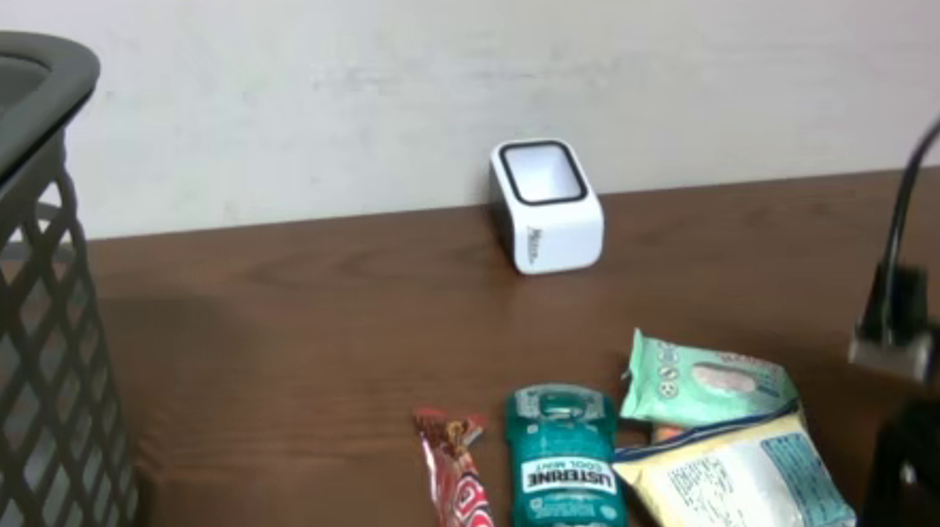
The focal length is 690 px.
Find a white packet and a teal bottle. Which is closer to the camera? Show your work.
White packet: at (732, 485), depth ≈ 39.3 cm
Teal bottle: at (562, 415), depth ≈ 46.2 cm
Compare the depths: 39.3 < 46.2
Closer to the camera: white packet
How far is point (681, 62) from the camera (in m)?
0.716
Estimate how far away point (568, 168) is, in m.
0.664
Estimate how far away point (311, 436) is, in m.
0.495
